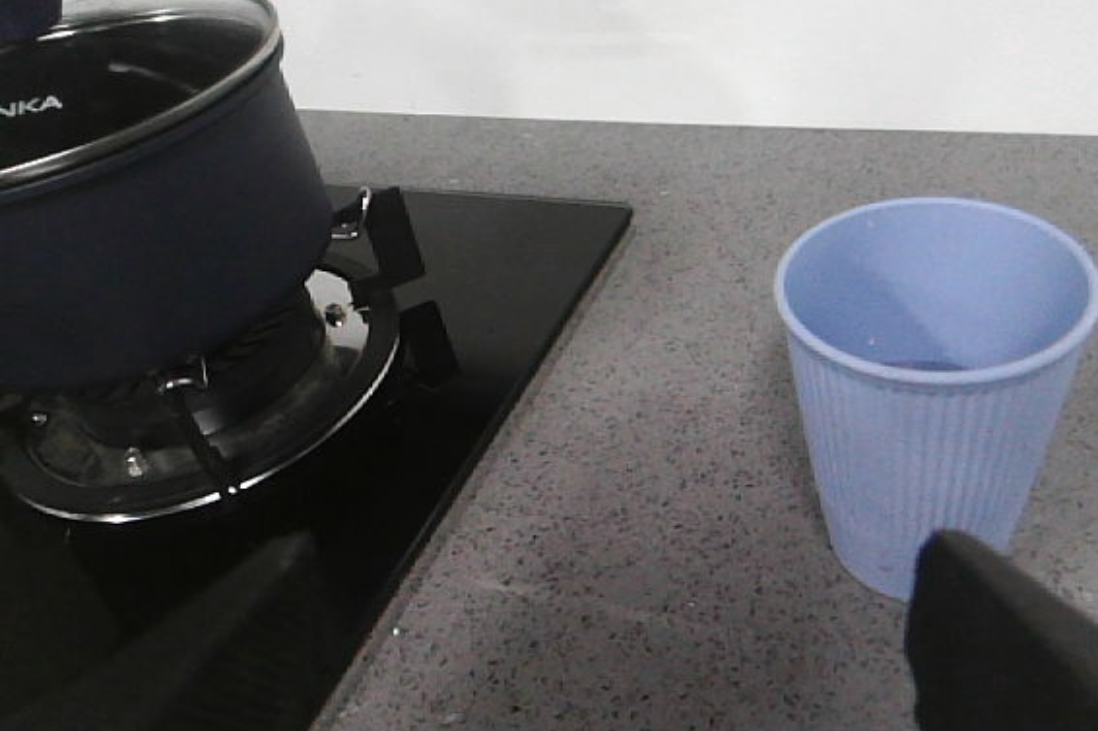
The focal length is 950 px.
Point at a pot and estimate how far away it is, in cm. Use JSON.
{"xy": [165, 210], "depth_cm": 31.9}
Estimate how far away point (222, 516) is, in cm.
37.0
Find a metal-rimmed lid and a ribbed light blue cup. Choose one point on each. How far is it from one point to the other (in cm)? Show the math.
Metal-rimmed lid: at (130, 63), depth ≈ 36.5 cm
Ribbed light blue cup: at (941, 315), depth ≈ 30.0 cm
Gap in the image plane ≈ 30.4 cm
Depth gap = 36.5 − 30.0 = 6.5 cm
Total distance = √(gap in the image plane² + depth gap²) = √(30.4² + 6.5²) = 31.1 cm
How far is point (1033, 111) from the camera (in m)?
0.51
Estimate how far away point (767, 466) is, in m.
0.36
